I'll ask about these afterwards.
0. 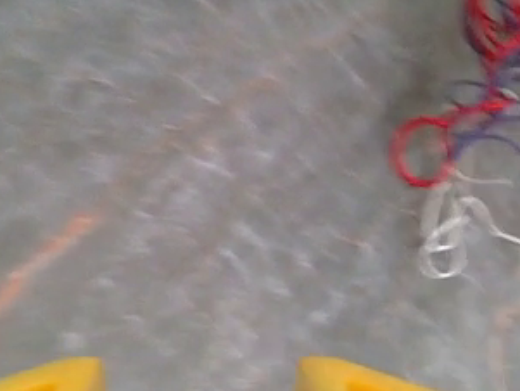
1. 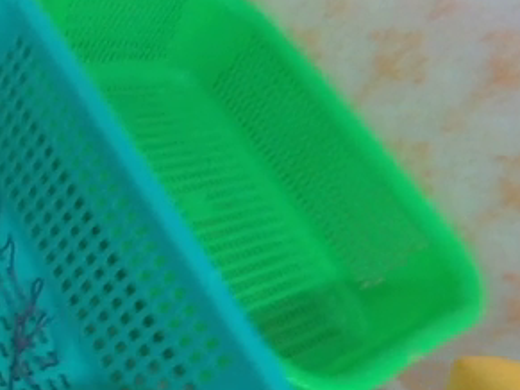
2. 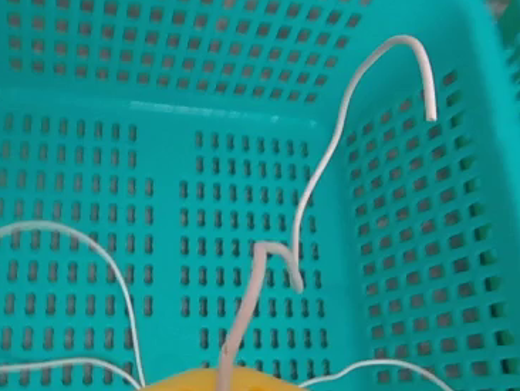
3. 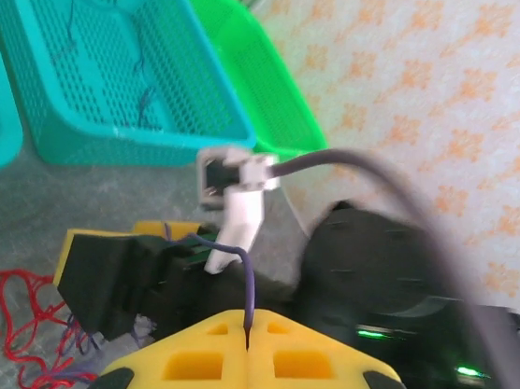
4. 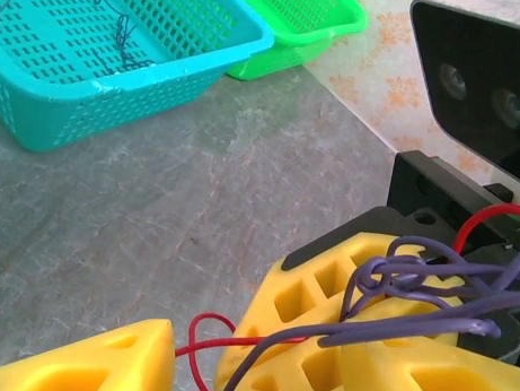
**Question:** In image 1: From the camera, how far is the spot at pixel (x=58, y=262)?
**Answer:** About 43.2cm.

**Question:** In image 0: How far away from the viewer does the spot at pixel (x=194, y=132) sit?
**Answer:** About 26.4cm.

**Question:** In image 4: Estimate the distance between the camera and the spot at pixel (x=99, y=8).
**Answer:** About 48.2cm.

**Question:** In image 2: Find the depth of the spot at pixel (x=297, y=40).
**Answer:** About 28.3cm.

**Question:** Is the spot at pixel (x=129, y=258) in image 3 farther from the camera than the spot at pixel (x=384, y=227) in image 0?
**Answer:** No.

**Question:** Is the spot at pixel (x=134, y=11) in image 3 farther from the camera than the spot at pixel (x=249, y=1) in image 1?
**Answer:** No.

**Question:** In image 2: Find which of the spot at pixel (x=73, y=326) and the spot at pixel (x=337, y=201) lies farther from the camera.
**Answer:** The spot at pixel (x=337, y=201).

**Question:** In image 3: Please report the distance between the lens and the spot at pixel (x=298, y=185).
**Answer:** About 76.1cm.

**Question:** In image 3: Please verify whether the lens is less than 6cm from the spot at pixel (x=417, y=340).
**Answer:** No.

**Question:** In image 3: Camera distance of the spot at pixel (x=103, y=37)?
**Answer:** About 50.8cm.

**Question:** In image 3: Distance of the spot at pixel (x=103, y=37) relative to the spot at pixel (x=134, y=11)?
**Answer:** About 8.3cm.

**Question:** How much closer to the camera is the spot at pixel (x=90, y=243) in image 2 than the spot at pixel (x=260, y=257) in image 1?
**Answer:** 32.1cm.

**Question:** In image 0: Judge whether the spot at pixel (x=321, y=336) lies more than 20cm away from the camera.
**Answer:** Yes.

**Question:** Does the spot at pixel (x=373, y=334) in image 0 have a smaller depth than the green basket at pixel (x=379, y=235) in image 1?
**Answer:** Yes.

